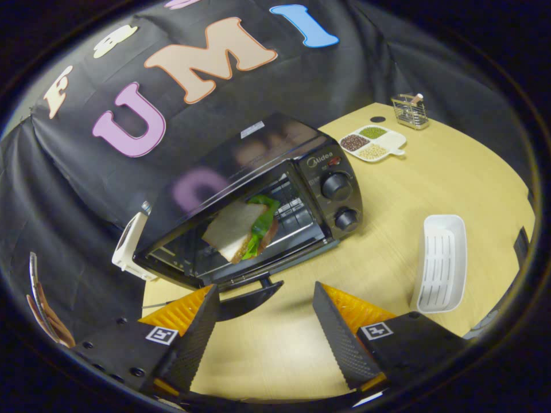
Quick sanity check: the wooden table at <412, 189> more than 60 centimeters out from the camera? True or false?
false
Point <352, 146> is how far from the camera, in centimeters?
Looks like 44.6 centimeters.
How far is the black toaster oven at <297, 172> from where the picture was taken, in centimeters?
Estimated at 18.3 centimeters.
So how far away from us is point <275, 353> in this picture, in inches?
I'd estimate 7.6 inches.
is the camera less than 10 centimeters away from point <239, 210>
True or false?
false
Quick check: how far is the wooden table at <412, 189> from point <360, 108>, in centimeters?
Close to 53.8 centimeters.
